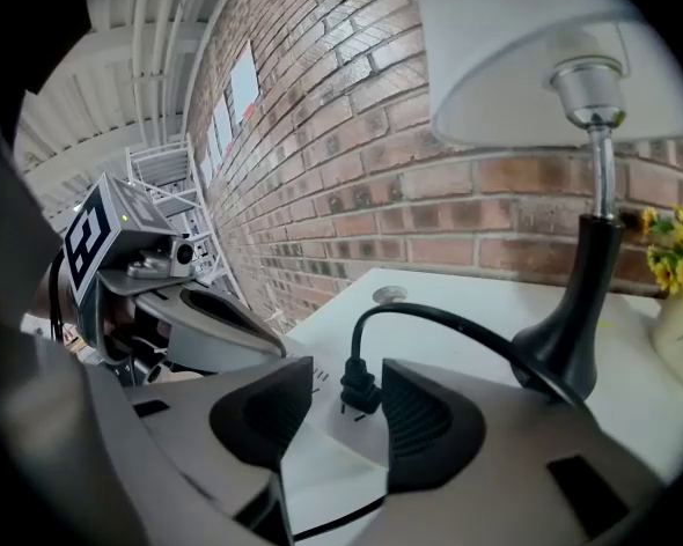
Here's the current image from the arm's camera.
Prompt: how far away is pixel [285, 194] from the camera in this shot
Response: 507 millimeters

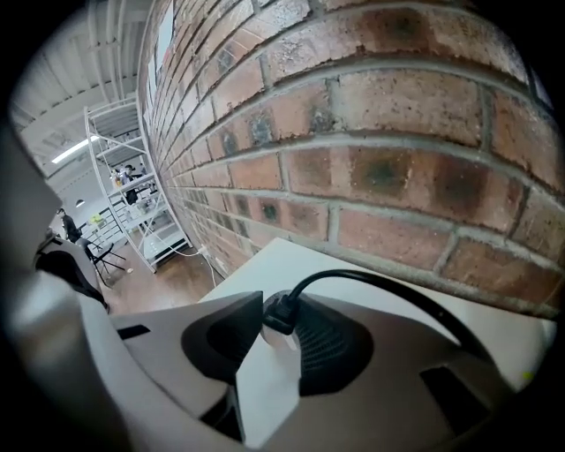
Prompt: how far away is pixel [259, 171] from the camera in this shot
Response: 176 millimeters

